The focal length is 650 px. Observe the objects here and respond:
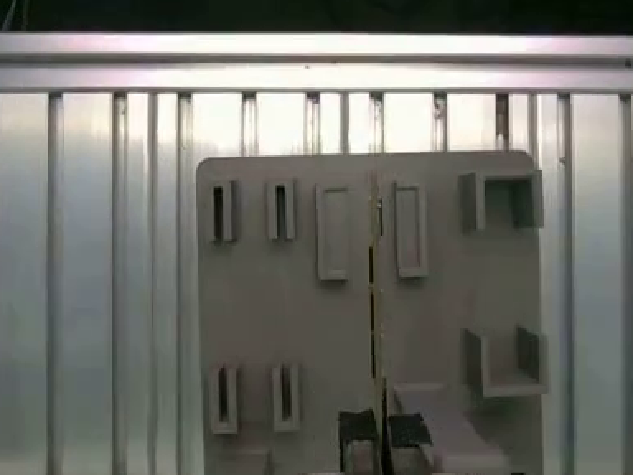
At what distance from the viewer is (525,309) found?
40.0cm

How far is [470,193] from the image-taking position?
14.76 inches

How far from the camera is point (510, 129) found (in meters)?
0.40

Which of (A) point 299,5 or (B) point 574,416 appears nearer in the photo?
(B) point 574,416

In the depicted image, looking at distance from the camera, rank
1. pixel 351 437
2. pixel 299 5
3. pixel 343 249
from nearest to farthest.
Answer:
pixel 351 437 → pixel 343 249 → pixel 299 5

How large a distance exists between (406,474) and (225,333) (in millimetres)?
283

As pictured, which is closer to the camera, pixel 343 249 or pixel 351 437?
pixel 351 437

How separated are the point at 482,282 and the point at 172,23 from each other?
3.299ft

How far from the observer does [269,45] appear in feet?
1.31

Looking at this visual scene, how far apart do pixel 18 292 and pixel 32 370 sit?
48mm

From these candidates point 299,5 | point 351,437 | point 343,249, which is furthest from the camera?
point 299,5

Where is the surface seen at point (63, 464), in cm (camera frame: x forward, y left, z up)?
(41.2, 15.4, -13.8)

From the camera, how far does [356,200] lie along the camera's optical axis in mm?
394

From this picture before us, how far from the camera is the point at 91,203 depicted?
406 mm

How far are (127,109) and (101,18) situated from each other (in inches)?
36.78

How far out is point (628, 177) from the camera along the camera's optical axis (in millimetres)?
405

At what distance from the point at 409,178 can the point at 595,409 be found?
18.8 cm

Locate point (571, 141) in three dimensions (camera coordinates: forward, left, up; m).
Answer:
(0.403, -0.161, 0.061)

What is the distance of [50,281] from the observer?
0.41 m

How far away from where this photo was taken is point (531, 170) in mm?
359

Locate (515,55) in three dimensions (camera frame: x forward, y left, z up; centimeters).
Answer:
(40.0, -12.6, 11.5)

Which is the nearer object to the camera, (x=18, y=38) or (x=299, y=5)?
(x=18, y=38)

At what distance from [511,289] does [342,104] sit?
15.5 centimetres
